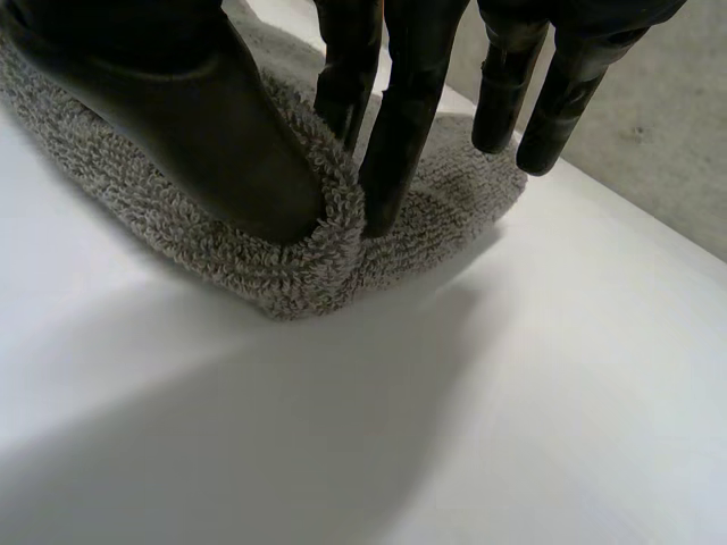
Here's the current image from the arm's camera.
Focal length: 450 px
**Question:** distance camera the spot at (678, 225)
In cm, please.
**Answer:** about 55.3 cm

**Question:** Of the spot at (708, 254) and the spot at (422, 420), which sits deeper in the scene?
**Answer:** the spot at (708, 254)

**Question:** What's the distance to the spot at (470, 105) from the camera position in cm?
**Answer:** about 65.1 cm

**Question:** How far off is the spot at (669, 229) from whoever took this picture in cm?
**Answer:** about 54.4 cm

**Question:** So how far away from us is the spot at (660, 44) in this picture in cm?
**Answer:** about 52.2 cm

